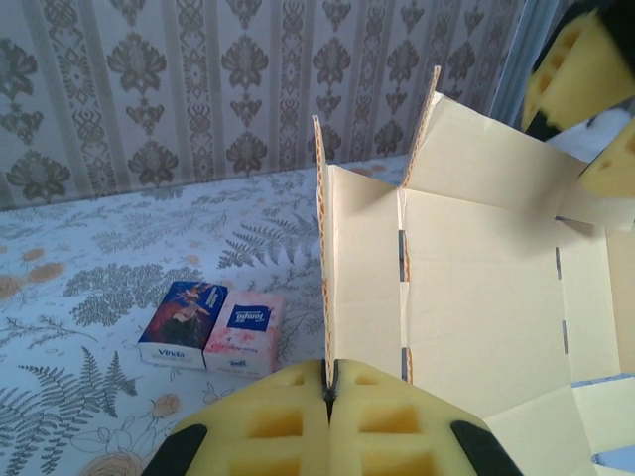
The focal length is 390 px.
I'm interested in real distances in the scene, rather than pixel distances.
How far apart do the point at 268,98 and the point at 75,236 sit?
0.33 metres

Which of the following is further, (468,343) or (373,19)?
(373,19)

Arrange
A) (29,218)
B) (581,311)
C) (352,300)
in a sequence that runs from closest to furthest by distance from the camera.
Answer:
(352,300)
(581,311)
(29,218)

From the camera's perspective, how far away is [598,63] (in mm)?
200

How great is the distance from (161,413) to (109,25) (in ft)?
1.43

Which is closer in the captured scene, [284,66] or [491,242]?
[491,242]

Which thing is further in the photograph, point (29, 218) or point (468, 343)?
point (29, 218)

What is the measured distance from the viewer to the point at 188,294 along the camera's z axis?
34.1 centimetres

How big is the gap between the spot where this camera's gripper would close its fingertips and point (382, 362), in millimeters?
46

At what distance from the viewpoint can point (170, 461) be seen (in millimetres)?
54

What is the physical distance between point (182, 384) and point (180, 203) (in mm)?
284

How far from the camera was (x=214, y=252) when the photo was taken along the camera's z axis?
0.44m

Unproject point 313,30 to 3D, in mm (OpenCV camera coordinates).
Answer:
(-12, -306, 565)

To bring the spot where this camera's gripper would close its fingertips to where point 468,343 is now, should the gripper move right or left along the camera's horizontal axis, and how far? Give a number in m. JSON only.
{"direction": "right", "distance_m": 0.064}

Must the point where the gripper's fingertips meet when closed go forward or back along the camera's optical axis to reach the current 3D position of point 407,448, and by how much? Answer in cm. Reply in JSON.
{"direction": "back", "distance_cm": 3.7}

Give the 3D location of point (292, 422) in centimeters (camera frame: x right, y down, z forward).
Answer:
(-0.5, 3.4, 7.0)

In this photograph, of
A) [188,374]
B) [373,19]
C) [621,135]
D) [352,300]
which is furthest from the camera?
[373,19]

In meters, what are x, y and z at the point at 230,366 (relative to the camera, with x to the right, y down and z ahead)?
(-0.070, 0.100, 0.301)

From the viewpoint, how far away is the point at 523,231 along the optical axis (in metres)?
0.21

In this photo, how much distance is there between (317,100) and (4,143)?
42.6 cm

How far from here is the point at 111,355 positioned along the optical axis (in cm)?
31.5

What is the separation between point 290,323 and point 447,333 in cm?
21.8

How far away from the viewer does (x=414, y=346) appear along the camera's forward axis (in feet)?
0.49

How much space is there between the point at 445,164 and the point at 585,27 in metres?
0.11

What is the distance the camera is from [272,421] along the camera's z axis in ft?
0.23

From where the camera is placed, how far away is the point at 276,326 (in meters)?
0.32

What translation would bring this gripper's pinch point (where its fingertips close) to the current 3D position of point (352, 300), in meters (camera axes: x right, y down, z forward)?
(0.009, -0.014, 0.034)
